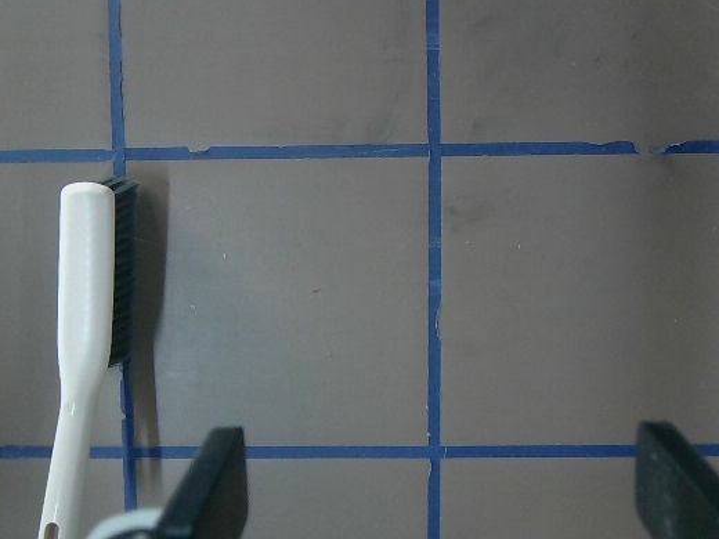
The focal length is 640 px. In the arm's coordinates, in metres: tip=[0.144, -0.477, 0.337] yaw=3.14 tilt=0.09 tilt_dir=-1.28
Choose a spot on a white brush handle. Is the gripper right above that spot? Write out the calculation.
White brush handle: pixel (87, 203)
Where the gripper would land: (418, 278)
Offset right in the image ≈ -0.228 m
Offset up in the image ≈ 0.062 m
Image right, in the arm's axes = (cos(yaw), sin(yaw)) = (cos(3.14), sin(3.14)) = (-1.000, 0.002)
Image up, in the arm's axes = (-sin(yaw), cos(yaw)) = (-0.002, -1.000)
Move = offset right × image right + offset up × image up = -0.228 × (-1.000, 0.002) + 0.062 × (-0.002, -1.000) = (0.228, -0.062) m
Target = tip + move = (0.144, -0.477) + (0.228, -0.062) = (0.372, -0.539) m
Length of the move = √(0.228² + (-0.062)²) = 0.236 m
Lined up (within 0.02 m)? 0.236 ≥ 0.02, so no
